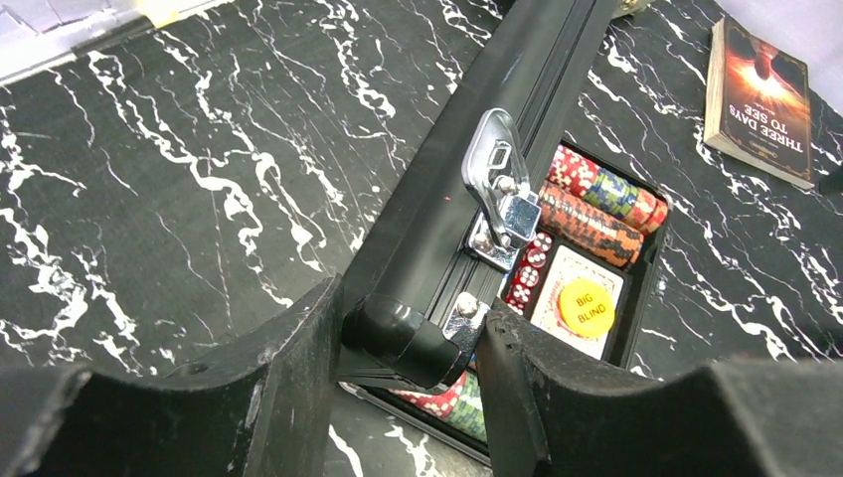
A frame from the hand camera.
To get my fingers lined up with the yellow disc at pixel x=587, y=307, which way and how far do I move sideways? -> right 14.6 cm
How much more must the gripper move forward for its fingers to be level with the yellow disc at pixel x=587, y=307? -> 10.4 cm
